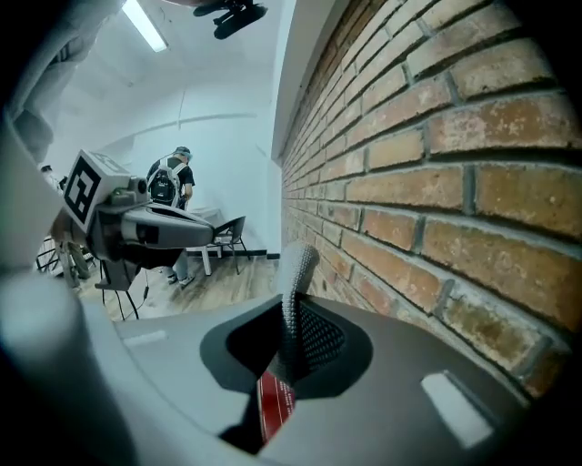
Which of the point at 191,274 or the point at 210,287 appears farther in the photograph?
the point at 191,274

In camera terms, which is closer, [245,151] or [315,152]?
[315,152]

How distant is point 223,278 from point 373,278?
1.637m

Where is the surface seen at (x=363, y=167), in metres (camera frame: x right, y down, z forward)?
(0.140, -0.116, 0.235)

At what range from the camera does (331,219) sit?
382 millimetres

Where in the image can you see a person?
(174, 196)

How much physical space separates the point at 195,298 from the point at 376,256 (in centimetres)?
148.9

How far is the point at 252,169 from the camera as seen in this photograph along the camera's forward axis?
5.937 feet

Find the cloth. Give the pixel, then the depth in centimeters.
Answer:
(296, 287), 9.8 centimeters

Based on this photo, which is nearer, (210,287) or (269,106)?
(210,287)

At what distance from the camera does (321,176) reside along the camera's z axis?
44.3cm

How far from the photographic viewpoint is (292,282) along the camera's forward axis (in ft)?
0.329

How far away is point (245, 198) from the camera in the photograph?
1.885 m

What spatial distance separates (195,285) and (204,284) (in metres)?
0.092

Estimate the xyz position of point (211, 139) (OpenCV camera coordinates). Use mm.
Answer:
(-1137, -1278, 1624)

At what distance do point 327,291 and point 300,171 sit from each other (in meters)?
0.615

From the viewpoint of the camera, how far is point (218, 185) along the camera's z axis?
1.789 meters

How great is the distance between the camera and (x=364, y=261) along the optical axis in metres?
0.240

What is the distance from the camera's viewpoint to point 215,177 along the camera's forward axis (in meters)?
1.757
